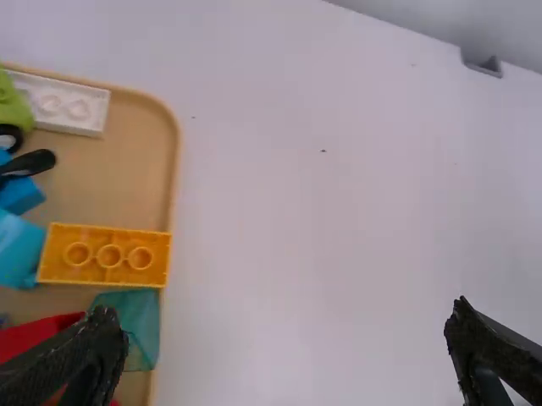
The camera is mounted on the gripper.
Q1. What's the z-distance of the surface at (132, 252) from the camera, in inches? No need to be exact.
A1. About 7 inches

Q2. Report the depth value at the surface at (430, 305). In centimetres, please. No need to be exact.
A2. About 27 centimetres

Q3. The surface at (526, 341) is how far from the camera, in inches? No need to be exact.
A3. About 3 inches

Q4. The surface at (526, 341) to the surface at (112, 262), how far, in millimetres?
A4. About 185 millimetres

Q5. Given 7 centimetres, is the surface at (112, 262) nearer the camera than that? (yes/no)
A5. No

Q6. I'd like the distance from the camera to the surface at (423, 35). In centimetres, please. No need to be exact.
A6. About 39 centimetres

